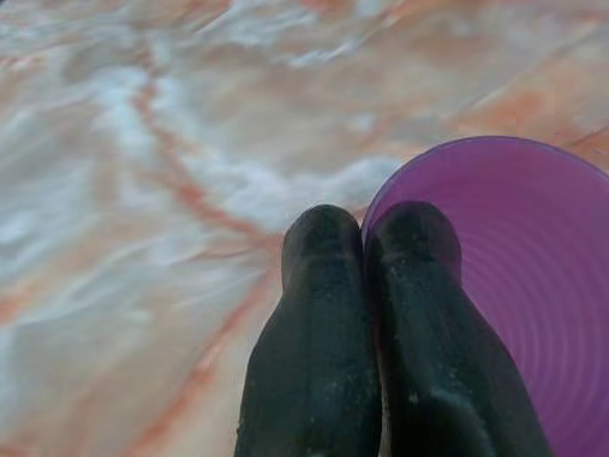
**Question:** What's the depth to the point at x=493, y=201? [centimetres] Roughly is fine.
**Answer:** Approximately 12 cm.

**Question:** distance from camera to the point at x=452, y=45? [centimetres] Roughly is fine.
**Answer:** It's 38 cm away.

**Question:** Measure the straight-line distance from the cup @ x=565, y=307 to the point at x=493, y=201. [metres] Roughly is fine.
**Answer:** Roughly 0.03 m.

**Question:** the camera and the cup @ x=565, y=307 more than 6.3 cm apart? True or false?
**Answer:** true

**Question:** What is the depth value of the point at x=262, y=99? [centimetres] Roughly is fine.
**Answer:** Somewhere near 36 cm.

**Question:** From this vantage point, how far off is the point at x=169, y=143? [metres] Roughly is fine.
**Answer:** Close to 0.34 m.

